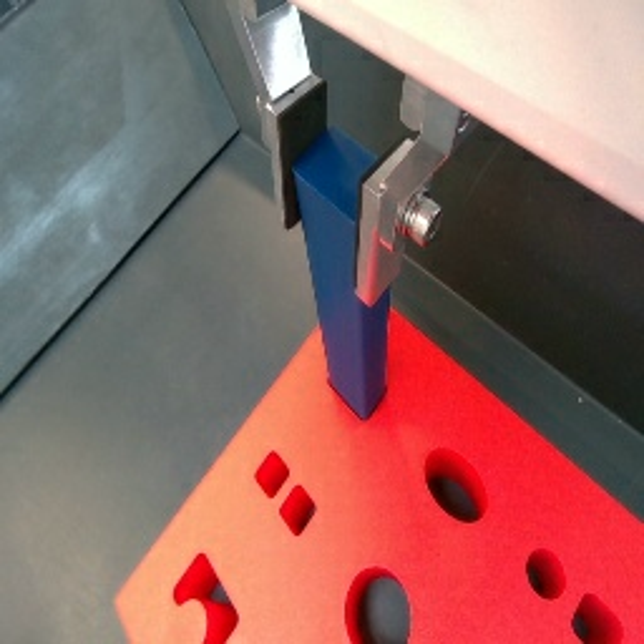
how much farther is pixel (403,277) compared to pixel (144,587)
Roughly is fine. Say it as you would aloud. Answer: four inches
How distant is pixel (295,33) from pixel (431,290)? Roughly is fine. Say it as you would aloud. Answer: nine inches
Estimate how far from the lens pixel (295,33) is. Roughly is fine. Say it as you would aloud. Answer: five inches
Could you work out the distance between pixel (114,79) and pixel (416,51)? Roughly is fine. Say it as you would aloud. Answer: eighteen inches
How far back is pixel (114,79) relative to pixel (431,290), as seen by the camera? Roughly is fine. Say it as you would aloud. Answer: four inches
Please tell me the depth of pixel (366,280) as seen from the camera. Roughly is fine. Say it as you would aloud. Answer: five inches
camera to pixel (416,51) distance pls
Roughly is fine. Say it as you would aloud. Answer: three inches
